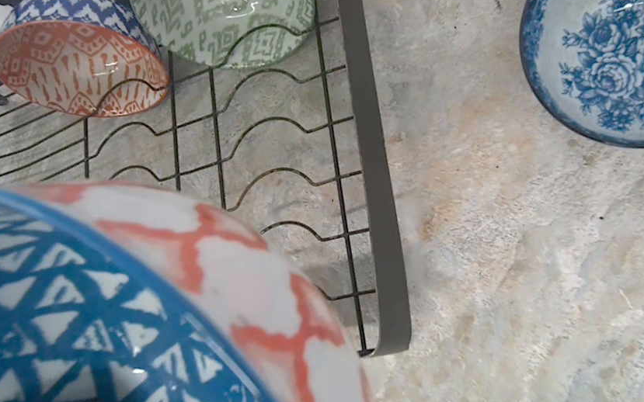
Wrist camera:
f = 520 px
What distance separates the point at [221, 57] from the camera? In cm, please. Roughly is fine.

The camera is 40 cm from the point at [221, 57].

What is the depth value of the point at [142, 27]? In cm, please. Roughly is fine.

I'd say 39 cm.

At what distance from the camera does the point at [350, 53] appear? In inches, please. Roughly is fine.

That's 12 in.

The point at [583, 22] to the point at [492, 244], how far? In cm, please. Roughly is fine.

13 cm

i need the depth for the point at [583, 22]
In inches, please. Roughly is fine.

Approximately 12 in.

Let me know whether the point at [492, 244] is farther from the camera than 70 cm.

Nope.

